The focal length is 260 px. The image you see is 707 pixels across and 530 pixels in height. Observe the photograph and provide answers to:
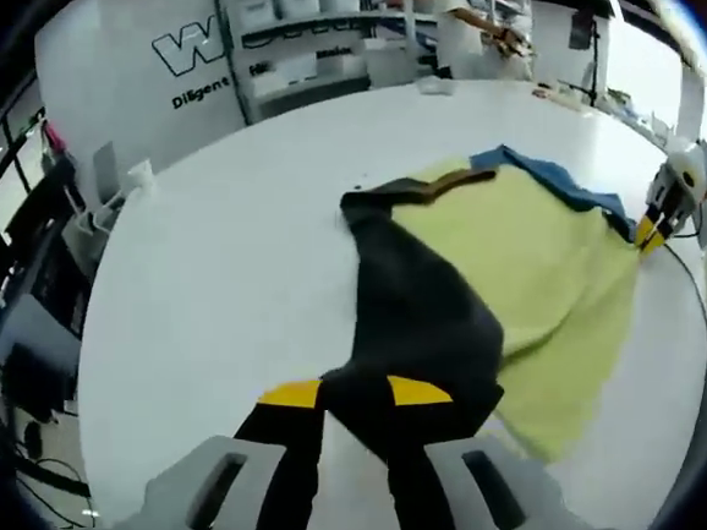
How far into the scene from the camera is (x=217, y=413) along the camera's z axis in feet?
0.545

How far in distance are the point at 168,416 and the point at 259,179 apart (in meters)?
0.384

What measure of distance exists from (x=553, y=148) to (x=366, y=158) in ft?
1.418

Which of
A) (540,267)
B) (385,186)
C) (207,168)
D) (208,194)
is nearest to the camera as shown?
(540,267)

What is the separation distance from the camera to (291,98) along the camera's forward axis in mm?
1991

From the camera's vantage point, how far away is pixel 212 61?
1469mm

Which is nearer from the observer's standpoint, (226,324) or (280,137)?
(226,324)

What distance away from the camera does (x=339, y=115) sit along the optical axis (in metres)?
0.615

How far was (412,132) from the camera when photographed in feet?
1.555

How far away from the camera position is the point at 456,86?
0.860m

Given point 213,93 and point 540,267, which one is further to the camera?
point 213,93

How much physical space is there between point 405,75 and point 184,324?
242.2cm

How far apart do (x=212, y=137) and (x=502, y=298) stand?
98.76 inches

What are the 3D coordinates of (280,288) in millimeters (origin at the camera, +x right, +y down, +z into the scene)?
(-71, 23, 247)

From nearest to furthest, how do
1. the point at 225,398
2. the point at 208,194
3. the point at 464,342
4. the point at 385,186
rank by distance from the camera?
1. the point at 464,342
2. the point at 225,398
3. the point at 385,186
4. the point at 208,194

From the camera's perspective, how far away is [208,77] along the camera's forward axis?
1.551 metres

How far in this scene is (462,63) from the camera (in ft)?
3.331

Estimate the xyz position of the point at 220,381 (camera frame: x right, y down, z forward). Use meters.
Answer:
(-0.113, 0.099, 0.185)

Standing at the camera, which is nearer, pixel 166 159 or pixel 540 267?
pixel 540 267

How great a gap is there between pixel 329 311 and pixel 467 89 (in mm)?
1059

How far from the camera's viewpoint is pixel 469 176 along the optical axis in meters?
0.333

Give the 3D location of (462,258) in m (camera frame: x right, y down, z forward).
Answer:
(0.107, -0.006, 0.238)

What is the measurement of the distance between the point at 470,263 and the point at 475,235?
0.042 meters
